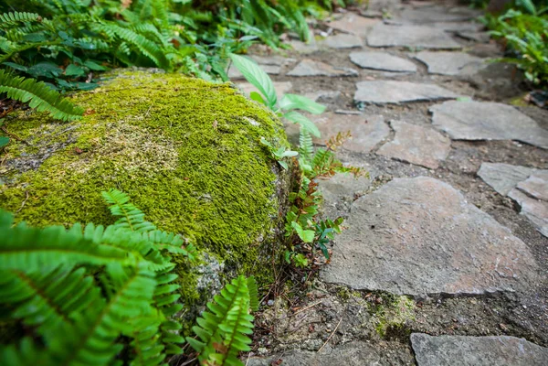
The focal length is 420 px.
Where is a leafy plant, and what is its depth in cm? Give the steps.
Location: (272, 99)
Edge pixels: (230, 58), (319, 130)
Apparent size = sqrt((319 - 230)^2 + (130 - 58)^2) = 114 px
Real size: about 32.6 cm
Depth = focal length * real size / apparent size = 420 * 32.6 / 114 = 120.1 cm
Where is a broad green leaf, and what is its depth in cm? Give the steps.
Location: (256, 78)
Edge pixels: (233, 53), (277, 102)
Apparent size = sqrt((277 - 233)^2 + (102 - 53)^2) = 66 px
Real size: about 18.6 cm
Depth = focal length * real size / apparent size = 420 * 18.6 / 66 = 118.4 cm
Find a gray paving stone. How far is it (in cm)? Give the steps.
Location: (426, 244)
Edge pixels: (339, 235), (532, 257)
Apparent size = sqrt((532 - 339)^2 + (257 - 235)^2) = 194 px
Real size: about 44.5 cm
Depth = focal length * real size / apparent size = 420 * 44.5 / 194 = 96.3 cm
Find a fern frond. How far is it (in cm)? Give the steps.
Location: (126, 212)
Edge pixels: (102, 191), (149, 231)
Apparent size = sqrt((149 - 102)^2 + (231 - 191)^2) = 62 px
Real size: about 10.2 cm
Depth = focal length * real size / apparent size = 420 * 10.2 / 62 = 69.1 cm
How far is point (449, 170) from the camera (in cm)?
125.1
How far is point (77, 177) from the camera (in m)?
0.783
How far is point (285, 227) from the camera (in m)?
0.890
